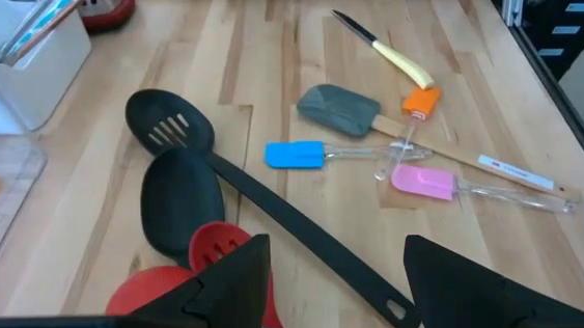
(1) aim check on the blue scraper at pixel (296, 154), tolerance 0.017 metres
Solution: No
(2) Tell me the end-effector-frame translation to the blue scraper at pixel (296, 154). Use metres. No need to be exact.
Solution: In the gripper's own frame, the offset from the fingertips to the blue scraper at pixel (296, 154) is 0.02 metres left, 0.03 metres down and 0.24 metres forward.
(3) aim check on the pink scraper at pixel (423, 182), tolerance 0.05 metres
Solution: No
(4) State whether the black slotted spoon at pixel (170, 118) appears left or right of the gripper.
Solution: Left, no doubt.
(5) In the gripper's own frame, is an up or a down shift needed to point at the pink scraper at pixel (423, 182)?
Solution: In the end effector's frame, pointing straight at the pink scraper at pixel (423, 182) requires the gripper to move down.
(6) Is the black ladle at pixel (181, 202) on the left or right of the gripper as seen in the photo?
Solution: Left.
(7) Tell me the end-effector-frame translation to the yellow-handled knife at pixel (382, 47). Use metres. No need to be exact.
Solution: In gripper coordinates, the offset from the fingertips to the yellow-handled knife at pixel (382, 47) is 0.09 metres right, 0.08 metres up and 0.39 metres forward.
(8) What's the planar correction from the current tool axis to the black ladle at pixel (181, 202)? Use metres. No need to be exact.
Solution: In gripper coordinates, pointing the fingers straight at the black ladle at pixel (181, 202) calls for a shift of 0.12 metres left and 0.06 metres down.
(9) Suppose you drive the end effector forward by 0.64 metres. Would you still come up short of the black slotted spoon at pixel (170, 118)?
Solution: No
